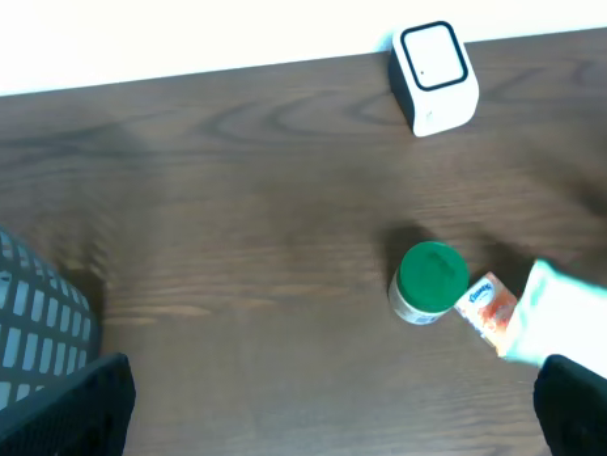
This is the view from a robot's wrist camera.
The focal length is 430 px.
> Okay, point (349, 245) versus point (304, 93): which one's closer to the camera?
point (349, 245)
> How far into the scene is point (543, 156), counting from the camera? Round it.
~54 cm
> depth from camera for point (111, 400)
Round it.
~9 cm
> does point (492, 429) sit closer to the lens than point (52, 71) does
yes
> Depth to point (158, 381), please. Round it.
~46 cm
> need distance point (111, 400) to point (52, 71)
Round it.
~64 cm
